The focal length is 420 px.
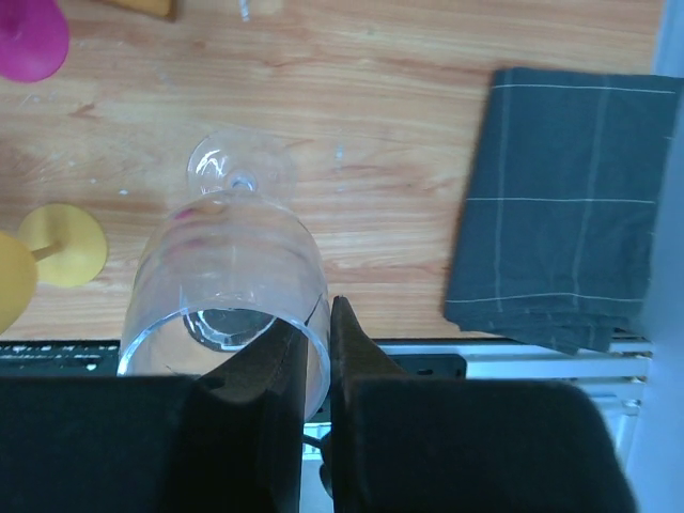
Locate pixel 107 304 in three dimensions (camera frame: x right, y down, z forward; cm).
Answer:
(-21.2, 4.6, 37.9)

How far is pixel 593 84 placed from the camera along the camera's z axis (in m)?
0.360

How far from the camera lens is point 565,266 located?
39.5cm

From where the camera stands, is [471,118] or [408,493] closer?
[408,493]

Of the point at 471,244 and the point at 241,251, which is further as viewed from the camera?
the point at 471,244

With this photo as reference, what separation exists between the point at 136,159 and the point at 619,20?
1.471 feet

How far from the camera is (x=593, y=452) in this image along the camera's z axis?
30mm

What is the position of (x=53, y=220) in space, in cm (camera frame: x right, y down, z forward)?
(-24.6, -2.8, 35.5)

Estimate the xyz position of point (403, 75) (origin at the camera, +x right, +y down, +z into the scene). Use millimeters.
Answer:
(57, -157, 364)

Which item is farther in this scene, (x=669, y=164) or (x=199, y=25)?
(x=669, y=164)

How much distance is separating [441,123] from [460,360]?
0.235 meters

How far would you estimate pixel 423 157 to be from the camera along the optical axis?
1.252 feet

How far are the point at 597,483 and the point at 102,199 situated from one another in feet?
1.324

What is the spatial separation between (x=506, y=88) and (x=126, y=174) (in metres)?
0.337

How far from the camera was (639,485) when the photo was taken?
1.533ft

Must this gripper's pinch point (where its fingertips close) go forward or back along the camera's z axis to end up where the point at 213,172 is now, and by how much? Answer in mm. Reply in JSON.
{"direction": "forward", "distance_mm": 215}

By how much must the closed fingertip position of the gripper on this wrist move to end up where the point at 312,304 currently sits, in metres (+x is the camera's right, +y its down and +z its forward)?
(-0.001, -0.005, -0.030)

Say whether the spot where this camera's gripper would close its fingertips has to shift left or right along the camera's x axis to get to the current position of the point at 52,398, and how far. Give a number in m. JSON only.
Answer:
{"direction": "left", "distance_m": 0.016}

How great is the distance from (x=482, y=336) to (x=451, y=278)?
8.0 cm

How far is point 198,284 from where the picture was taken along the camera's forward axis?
107 mm

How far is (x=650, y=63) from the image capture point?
15.16 inches

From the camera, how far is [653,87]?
36.4 cm

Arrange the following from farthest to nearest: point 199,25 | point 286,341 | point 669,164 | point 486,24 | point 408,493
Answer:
point 669,164, point 486,24, point 199,25, point 286,341, point 408,493

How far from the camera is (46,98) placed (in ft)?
1.105

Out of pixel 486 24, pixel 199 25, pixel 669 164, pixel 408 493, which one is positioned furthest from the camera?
pixel 669 164

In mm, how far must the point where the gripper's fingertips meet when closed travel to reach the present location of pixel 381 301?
264

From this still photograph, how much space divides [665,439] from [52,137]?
662mm
